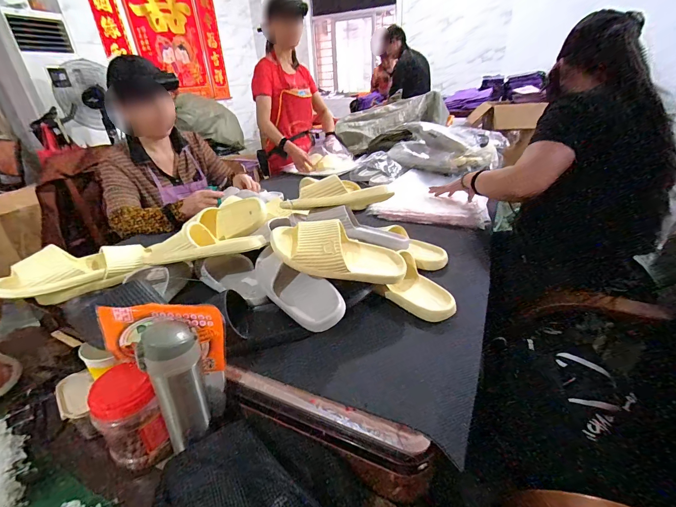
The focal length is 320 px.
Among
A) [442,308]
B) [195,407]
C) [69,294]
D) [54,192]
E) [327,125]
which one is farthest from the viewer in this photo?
[327,125]

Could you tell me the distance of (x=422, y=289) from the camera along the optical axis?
24.33 inches

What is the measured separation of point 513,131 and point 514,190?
1.63m

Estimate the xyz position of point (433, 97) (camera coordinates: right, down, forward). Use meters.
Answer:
(0.481, -0.781, 1.600)

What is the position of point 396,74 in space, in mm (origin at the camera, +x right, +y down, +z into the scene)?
(437, -1341, 2398)

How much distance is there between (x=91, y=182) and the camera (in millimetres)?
1390

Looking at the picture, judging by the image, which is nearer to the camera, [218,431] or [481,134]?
[218,431]

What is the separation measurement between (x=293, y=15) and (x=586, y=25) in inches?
41.18

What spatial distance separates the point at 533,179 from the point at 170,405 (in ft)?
2.87

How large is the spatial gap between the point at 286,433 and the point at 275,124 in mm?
1372

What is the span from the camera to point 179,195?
3.882 feet

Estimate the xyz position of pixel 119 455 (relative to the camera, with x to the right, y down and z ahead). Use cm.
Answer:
(-31.7, 29.4, 46.4)

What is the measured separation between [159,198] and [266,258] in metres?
0.74

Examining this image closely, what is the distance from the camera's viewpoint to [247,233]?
0.77 meters

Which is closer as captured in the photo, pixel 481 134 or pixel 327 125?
pixel 481 134

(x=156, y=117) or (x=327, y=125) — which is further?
(x=327, y=125)

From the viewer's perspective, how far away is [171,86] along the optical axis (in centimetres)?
100.5

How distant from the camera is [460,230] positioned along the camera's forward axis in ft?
3.00

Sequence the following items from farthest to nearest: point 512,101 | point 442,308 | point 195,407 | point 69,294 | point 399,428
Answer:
point 512,101
point 69,294
point 442,308
point 195,407
point 399,428

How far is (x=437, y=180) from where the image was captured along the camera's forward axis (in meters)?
1.28

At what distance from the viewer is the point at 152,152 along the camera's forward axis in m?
1.08

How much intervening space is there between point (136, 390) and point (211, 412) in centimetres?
11.2

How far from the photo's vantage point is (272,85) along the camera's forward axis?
1425 mm
